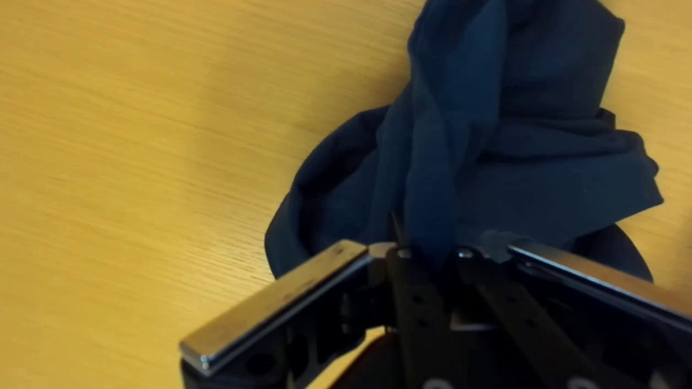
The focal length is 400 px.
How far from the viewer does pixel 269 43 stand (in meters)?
0.280

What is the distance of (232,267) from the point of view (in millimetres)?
332

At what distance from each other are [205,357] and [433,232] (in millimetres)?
83

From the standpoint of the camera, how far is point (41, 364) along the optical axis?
387mm

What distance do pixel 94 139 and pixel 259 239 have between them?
5.90 inches

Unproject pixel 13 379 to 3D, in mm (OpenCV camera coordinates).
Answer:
(-327, 182, 396)

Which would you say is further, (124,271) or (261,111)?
(124,271)

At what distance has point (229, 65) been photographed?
0.943 ft

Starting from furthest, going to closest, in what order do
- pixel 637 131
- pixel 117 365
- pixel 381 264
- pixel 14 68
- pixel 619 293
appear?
1. pixel 117 365
2. pixel 14 68
3. pixel 637 131
4. pixel 381 264
5. pixel 619 293

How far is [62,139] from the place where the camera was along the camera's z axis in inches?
12.54

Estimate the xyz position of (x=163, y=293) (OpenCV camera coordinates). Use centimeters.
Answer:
(-15.7, 8.5, 34.7)

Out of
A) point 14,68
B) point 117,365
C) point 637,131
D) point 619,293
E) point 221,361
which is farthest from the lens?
point 117,365

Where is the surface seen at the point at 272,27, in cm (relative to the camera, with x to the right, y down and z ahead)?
(-5.0, -11.4, 27.7)

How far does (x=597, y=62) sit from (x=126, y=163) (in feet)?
1.098

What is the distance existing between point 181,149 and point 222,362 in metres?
0.256

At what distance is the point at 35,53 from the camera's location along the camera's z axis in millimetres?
302

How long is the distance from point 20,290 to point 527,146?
1.427ft

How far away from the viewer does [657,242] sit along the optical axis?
28.7cm

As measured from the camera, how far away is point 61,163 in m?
0.324

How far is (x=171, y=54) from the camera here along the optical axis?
0.952ft

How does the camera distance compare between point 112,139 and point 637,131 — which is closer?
point 637,131

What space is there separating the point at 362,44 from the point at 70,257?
303mm

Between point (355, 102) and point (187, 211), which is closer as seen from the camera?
point (355, 102)
